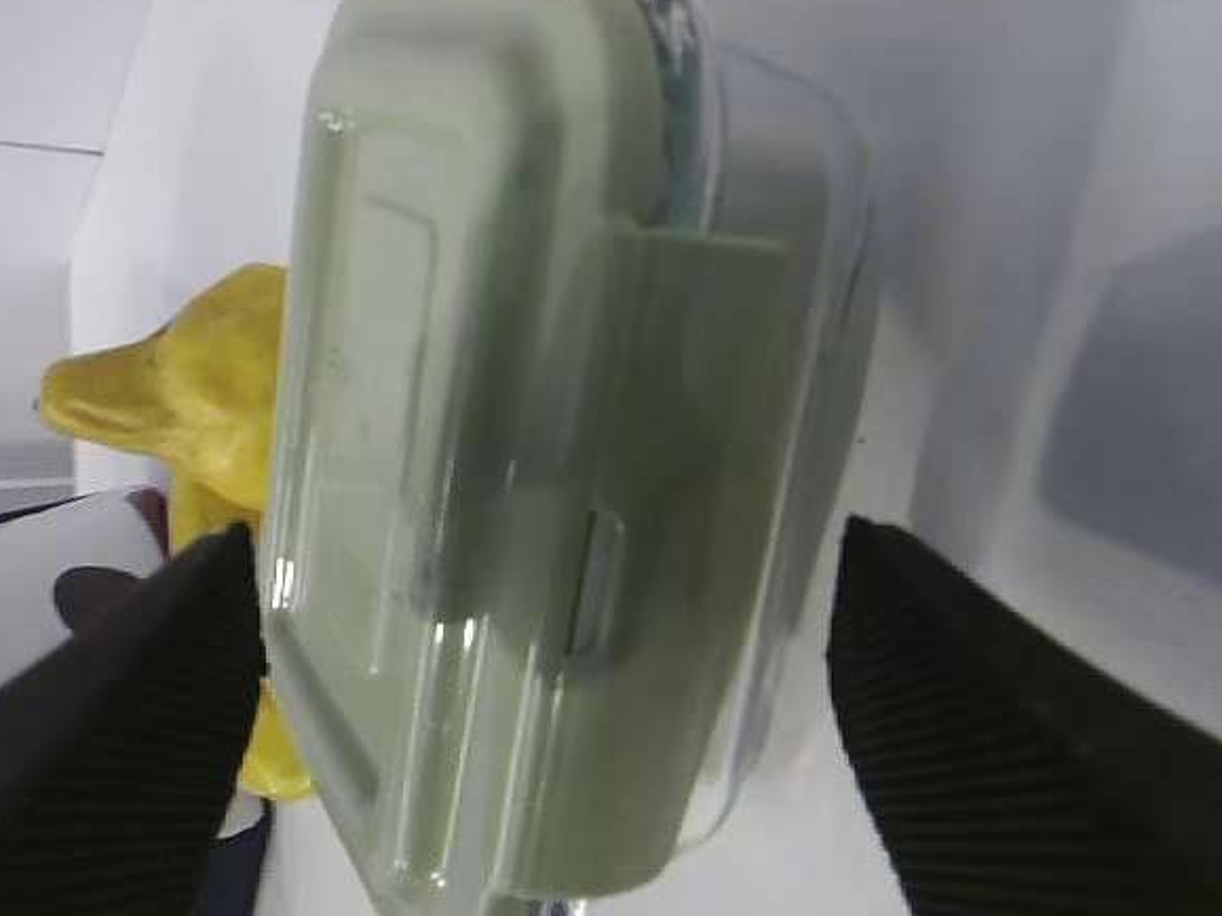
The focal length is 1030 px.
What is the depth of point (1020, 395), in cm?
13.4
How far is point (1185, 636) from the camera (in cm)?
11.7
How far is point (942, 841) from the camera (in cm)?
9.3
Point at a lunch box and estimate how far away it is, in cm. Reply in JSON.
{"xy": [507, 433], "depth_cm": 12.1}
